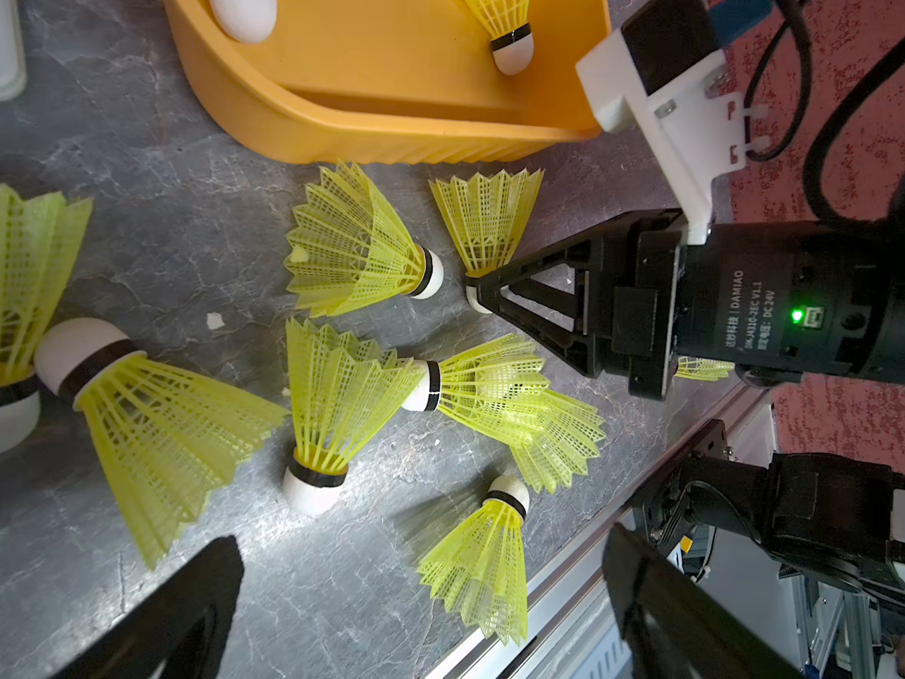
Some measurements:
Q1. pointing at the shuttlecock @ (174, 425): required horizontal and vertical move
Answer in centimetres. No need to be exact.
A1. Correction is 8 centimeters left and 1 centimeter up.

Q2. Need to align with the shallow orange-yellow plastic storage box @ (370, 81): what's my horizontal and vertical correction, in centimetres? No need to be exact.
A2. Go 3 centimeters left and 11 centimeters up.

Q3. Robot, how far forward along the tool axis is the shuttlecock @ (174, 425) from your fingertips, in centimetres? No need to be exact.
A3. 3 centimeters or so.

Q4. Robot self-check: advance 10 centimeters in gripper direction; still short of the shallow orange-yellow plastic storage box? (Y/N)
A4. Y

